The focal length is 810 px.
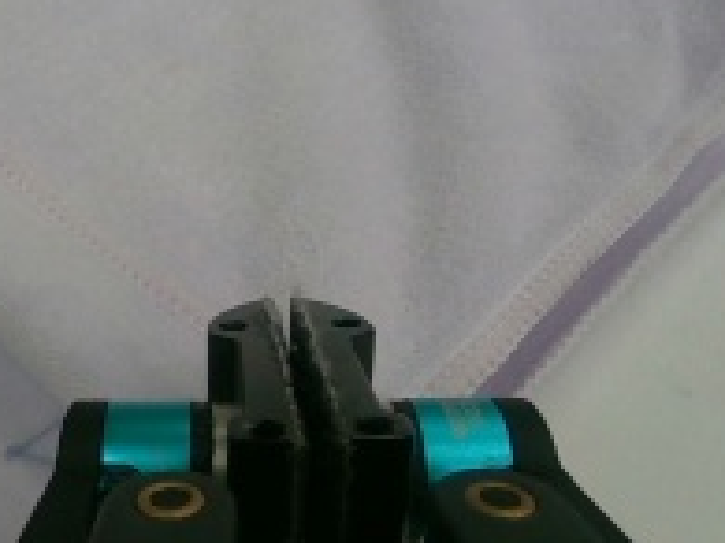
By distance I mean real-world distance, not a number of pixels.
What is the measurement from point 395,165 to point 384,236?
0.02 meters

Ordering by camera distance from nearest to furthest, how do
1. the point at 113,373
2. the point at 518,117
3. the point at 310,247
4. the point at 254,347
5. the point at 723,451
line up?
the point at 254,347 < the point at 113,373 < the point at 723,451 < the point at 310,247 < the point at 518,117

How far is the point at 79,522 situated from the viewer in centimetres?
7.0

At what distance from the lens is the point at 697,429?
0.485ft

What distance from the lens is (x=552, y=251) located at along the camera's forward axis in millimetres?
171

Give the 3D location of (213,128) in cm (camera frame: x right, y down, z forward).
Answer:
(-3.5, -3.3, 18.6)

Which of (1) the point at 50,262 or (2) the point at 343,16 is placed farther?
(2) the point at 343,16

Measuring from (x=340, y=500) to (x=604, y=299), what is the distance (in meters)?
0.10

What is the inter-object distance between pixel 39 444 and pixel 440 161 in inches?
4.22

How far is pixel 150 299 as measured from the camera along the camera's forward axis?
143 millimetres

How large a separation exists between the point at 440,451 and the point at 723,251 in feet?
0.37

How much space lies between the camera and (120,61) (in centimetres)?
19.9

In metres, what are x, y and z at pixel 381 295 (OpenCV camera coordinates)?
(0.003, 0.005, 0.160)

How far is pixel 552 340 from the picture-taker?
15.7 cm

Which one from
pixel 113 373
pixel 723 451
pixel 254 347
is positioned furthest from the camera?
pixel 723 451

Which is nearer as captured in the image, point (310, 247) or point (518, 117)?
point (310, 247)

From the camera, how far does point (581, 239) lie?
17.3 cm

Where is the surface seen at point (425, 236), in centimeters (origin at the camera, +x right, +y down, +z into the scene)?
(1.2, -0.7, 17.1)

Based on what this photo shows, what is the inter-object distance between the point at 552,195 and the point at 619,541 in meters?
0.11

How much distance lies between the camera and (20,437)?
0.12 meters

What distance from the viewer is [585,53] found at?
213 mm

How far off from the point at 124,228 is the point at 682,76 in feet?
0.44

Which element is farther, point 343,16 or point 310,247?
point 343,16
